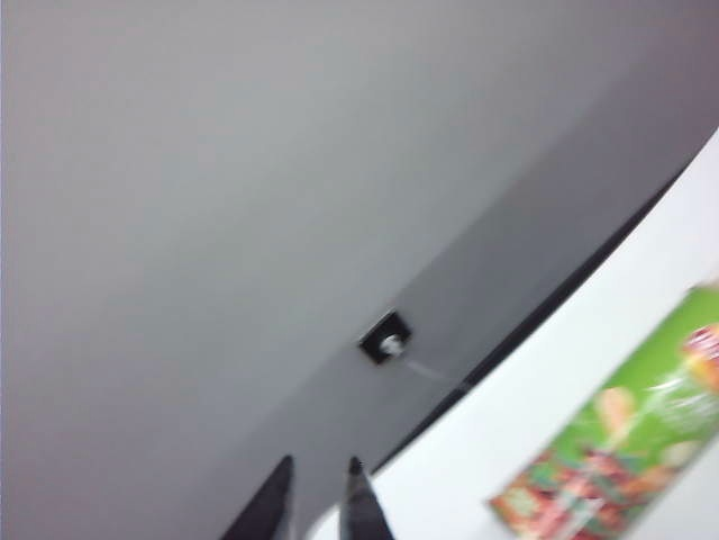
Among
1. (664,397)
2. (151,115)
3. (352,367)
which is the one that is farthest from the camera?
(352,367)

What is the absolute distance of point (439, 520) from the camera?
378 mm

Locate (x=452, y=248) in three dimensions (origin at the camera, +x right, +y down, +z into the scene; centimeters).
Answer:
(13.8, -3.9, 84.7)

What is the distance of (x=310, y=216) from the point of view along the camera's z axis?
65.5 cm

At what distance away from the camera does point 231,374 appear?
2.348 feet

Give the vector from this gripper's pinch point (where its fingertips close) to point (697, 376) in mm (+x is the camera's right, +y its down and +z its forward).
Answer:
(203, 24, 207)

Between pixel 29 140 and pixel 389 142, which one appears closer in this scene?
pixel 29 140

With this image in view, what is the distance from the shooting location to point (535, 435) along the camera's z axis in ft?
1.26

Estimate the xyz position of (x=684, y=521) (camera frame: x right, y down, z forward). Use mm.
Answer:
(195, 155, 315)

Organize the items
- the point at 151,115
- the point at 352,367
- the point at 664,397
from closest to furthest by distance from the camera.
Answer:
the point at 664,397 < the point at 151,115 < the point at 352,367

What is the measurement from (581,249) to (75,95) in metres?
0.93

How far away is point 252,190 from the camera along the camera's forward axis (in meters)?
0.59

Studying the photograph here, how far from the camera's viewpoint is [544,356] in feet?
1.37

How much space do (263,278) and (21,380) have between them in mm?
280

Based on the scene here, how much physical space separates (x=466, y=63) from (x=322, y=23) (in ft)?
0.73

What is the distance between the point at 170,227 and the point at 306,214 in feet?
0.55

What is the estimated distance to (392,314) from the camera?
0.84 meters

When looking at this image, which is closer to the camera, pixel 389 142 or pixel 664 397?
pixel 664 397

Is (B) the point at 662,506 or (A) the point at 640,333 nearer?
(B) the point at 662,506

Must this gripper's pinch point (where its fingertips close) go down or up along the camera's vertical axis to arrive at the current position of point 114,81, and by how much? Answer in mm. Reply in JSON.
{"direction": "up", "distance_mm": 205}

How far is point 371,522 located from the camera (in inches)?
3.06

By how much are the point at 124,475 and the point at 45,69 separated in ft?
1.72

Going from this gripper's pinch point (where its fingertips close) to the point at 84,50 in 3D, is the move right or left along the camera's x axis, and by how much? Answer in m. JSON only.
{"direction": "left", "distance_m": 0.229}

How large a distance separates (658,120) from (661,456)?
2.900ft

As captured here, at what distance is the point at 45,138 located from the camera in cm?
44.4

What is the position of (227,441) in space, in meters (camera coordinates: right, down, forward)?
(-0.217, 0.260, 0.783)

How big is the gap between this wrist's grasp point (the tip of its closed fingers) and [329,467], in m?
0.92
